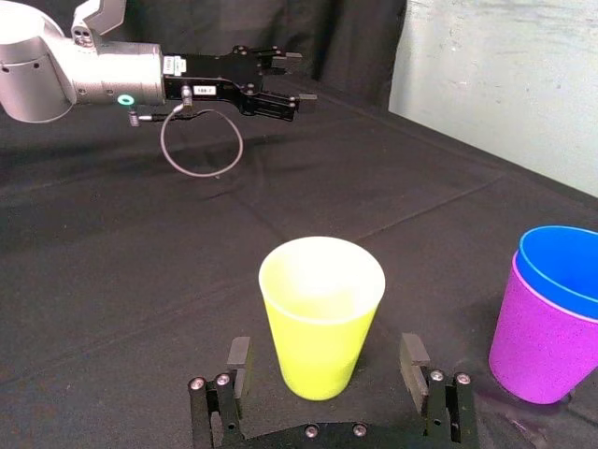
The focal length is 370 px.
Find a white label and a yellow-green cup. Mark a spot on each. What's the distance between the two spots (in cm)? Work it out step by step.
White label: pixel (198, 89), depth ~ 35.6 cm
Yellow-green cup: pixel (320, 282), depth ~ 22.3 cm
Offset in the image plane ~ 20.3 cm
Depth offset = 35.6 - 22.3 = 13.3 cm
Total distance = sqrt(offset in the image plane**2 + depth offset**2) = sqrt(20.3**2 + 13.3**2) = 24.3 cm
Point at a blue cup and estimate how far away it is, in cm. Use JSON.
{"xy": [557, 256], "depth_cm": 21.5}
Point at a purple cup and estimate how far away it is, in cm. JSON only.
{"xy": [545, 345], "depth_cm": 18.6}
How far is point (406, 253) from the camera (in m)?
0.333
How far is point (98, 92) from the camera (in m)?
0.333
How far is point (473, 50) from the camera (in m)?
0.760
